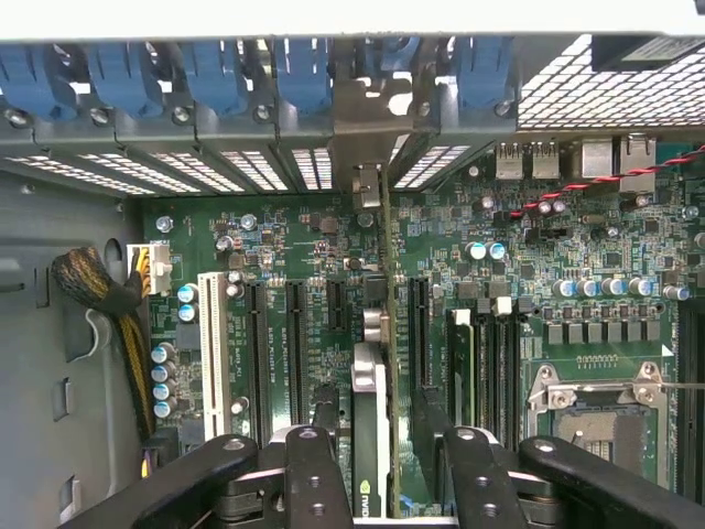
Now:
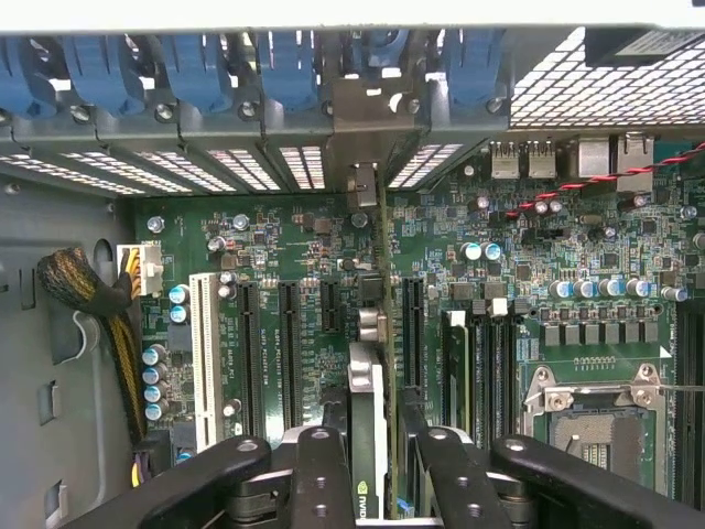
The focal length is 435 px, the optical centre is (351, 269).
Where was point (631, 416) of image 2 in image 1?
[633, 413]
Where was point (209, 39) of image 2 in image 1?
[228, 44]
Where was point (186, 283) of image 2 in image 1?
[195, 282]
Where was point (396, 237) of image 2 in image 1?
[401, 237]
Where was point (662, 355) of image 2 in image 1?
[664, 353]
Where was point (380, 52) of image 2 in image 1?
[392, 57]
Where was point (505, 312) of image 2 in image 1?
[509, 311]
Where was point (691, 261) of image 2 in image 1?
[693, 261]
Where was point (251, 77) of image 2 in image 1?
[265, 81]
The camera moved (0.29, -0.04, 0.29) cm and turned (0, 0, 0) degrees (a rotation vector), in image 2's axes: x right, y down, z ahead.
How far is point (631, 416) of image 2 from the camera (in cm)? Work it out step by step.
Same point in image 1: (633, 413)
Lens distortion: small
Without the rotation = (633, 413) rotated by (0, 0, 0) degrees = (633, 413)
Disparity in y = 413 − 416 = -3 px, too small to triangulate
Depth ≈ 22.5 cm
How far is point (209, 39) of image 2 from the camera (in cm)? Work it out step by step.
Same point in image 1: (228, 44)
Lens distortion: small
Without the rotation = (228, 44) rotated by (0, 0, 0) degrees = (228, 44)
Disparity in x = 228 − 209 = 19 px
Pixels from centre = 228 − 351 = -123 px
Depth = (focal length × move right − pixels from centre × move ahead) / disparity = (435 × 0.29 − (-123) × 0.29) / 19 = (126.15 − (-35.67)) / 19 = 161.82 / 19 = 8.5 cm
